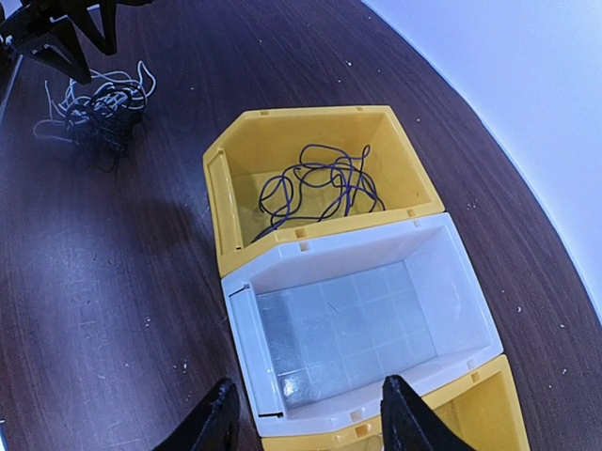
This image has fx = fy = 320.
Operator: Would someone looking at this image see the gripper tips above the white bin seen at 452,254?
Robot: No.
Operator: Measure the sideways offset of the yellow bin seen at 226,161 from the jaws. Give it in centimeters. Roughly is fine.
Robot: 7 cm left.
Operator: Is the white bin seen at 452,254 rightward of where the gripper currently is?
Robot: Yes.
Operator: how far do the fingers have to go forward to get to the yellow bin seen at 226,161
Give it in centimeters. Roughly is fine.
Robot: 20 cm.
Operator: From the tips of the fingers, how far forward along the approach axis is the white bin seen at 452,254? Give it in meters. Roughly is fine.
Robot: 0.14 m.
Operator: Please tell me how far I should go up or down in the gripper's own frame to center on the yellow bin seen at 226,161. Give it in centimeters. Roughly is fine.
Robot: 3 cm up.
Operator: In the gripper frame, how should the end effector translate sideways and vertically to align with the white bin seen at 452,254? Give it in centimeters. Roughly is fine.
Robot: 11 cm right and 3 cm down.
